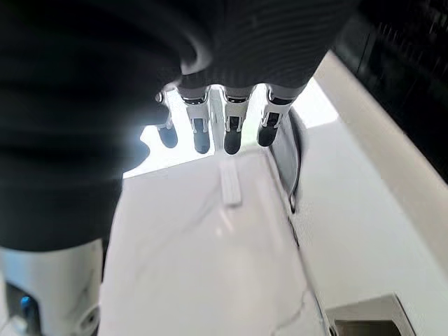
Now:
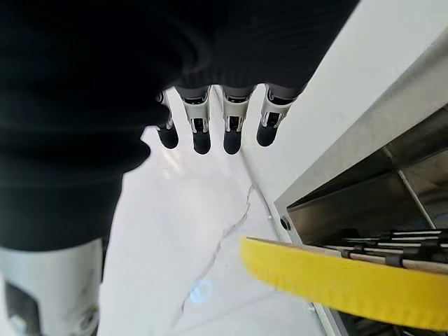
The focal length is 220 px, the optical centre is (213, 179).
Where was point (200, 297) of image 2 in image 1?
out of view
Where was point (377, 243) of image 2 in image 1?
out of view
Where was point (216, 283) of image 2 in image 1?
out of view
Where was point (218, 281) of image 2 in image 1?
out of view
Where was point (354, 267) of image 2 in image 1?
out of view
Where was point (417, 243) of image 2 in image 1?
out of view
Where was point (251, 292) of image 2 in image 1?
out of view
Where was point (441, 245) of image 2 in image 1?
out of view
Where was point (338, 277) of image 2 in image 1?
out of view
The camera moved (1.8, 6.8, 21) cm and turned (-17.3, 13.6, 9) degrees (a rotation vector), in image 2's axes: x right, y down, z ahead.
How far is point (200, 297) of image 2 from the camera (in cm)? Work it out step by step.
Same point in image 1: out of view, so can't triangulate
Depth ~ 49.9 cm
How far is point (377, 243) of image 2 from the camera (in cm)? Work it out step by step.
Same point in image 1: out of view, so can't triangulate
Depth ~ 21.7 cm
